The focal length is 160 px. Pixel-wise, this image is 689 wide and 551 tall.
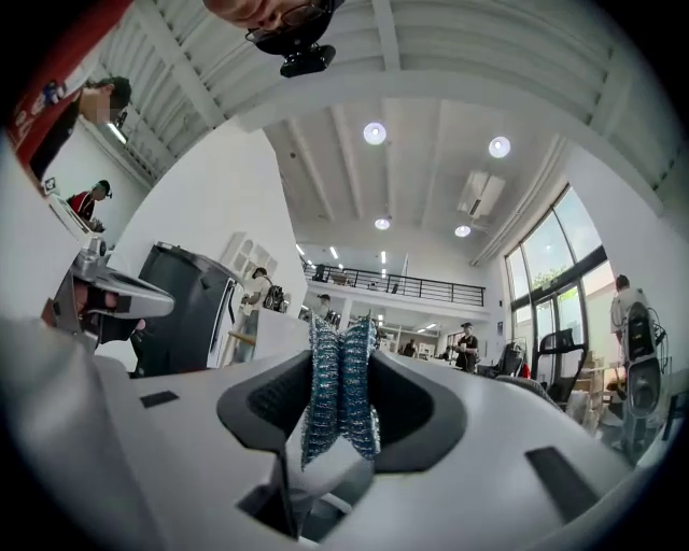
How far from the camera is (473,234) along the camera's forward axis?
17.514 feet

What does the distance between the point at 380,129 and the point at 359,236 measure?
447.7 cm

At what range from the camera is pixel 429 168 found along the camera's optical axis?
421.6 cm

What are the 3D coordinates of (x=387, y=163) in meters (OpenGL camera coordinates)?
(1.332, 3.438, -4.422)

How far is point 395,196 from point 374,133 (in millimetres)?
2899

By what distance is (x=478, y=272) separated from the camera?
5.313m

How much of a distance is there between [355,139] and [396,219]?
3.506m

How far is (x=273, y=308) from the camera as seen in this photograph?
80.83 inches

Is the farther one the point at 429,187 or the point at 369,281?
the point at 369,281

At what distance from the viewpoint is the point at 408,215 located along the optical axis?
616.6 cm

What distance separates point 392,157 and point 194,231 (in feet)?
17.103

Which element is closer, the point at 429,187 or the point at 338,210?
the point at 429,187

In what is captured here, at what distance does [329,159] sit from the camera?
5.019 m

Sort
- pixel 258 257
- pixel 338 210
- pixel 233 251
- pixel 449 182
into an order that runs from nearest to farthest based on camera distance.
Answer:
pixel 233 251
pixel 258 257
pixel 449 182
pixel 338 210

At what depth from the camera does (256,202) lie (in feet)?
8.380

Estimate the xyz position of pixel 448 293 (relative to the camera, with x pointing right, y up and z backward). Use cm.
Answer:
(381.1, -73.1, -535.2)

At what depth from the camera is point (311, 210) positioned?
285.63 inches

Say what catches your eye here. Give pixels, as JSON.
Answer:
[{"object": "scrubber", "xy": [341, 387]}]
